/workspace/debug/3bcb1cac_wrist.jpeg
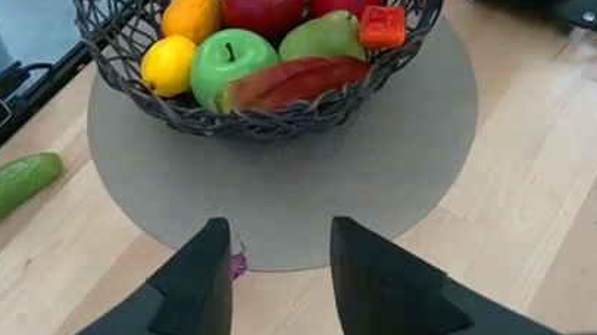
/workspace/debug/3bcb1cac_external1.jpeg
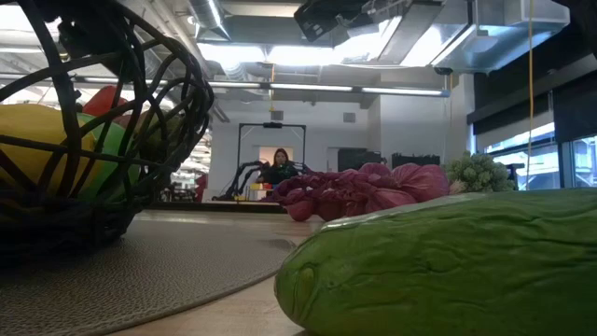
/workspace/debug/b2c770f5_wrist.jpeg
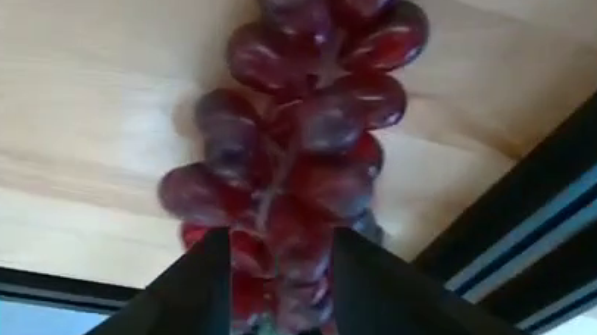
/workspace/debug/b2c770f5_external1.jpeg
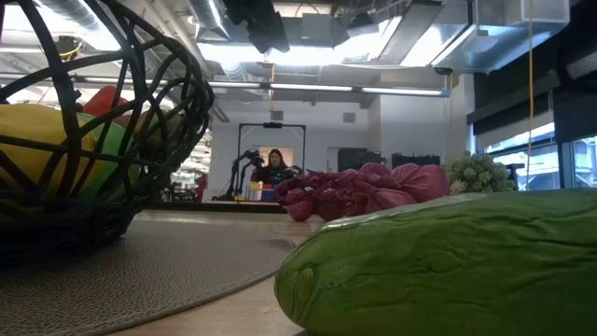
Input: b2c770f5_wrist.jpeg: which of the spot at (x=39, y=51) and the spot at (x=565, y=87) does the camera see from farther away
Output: spot at (x=565, y=87)
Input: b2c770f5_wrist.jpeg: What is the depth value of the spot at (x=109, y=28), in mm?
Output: 129
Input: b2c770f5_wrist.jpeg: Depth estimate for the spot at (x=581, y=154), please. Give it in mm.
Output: 159
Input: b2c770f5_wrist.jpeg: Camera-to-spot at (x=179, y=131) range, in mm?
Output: 162
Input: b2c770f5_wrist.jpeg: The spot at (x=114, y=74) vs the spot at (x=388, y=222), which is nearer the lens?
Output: spot at (x=114, y=74)
